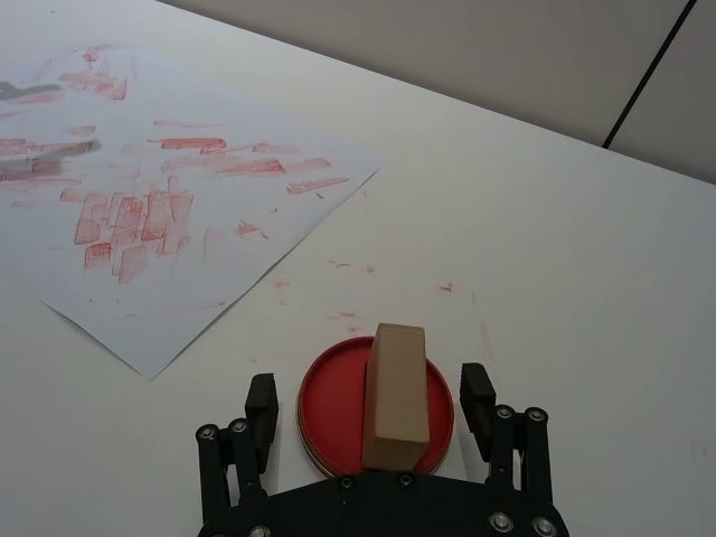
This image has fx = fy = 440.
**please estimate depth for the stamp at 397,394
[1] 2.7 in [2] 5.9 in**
[2] 5.9 in

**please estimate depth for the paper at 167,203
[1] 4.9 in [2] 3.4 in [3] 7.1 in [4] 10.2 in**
[4] 10.2 in

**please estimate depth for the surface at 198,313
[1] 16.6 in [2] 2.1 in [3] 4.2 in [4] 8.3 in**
[4] 8.3 in

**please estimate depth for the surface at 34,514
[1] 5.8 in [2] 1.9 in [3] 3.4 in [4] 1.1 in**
[1] 5.8 in

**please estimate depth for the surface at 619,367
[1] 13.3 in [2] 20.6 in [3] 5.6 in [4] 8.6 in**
[4] 8.6 in

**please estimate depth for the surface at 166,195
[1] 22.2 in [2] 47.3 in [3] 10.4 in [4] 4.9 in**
[3] 10.4 in

